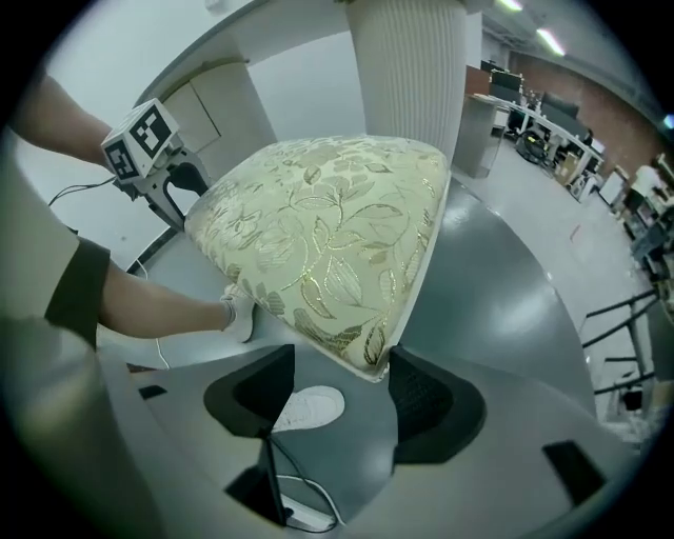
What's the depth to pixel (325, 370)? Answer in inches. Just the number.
16.0
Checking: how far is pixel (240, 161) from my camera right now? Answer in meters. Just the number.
0.439
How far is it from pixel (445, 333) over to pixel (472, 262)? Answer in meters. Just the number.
0.282
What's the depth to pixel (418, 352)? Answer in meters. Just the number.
0.382
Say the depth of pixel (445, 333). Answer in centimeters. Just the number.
38.9
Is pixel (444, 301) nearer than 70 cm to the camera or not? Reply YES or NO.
YES
